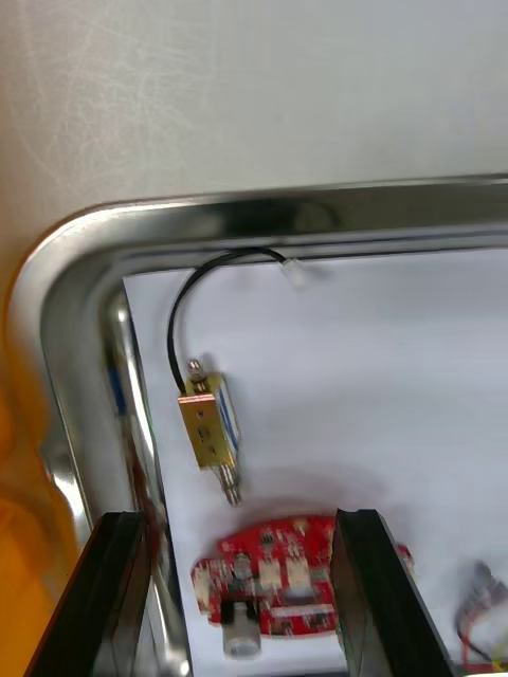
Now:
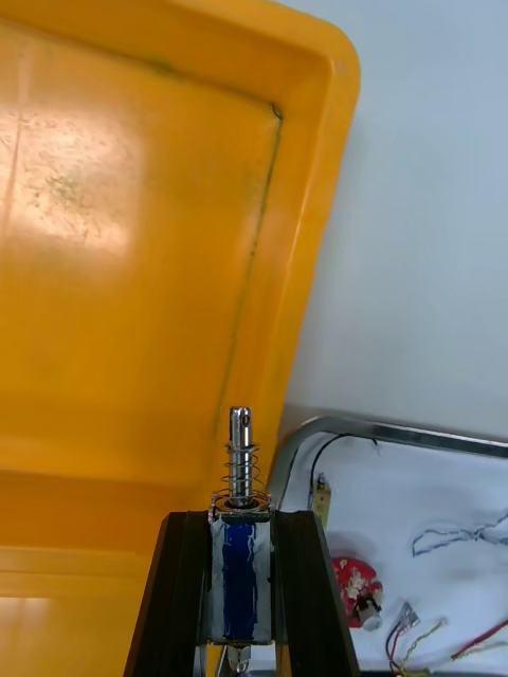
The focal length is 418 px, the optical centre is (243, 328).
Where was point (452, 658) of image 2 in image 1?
out of view
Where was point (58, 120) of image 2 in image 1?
out of view
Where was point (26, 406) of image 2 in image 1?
out of view
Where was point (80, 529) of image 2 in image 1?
out of view
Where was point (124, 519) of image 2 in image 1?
out of view
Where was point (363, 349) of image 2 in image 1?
[184, 29]
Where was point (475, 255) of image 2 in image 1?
out of view
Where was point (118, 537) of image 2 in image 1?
out of view
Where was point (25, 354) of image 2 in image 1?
out of view
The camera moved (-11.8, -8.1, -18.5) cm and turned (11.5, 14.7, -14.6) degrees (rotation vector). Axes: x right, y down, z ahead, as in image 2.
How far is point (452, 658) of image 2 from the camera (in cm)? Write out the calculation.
Match in image 1: out of view, so can't triangulate
Depth by eye ≈ 38.1 cm
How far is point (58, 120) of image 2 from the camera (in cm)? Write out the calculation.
Match in image 1: out of view, so can't triangulate
Depth by eye ≈ 24.3 cm
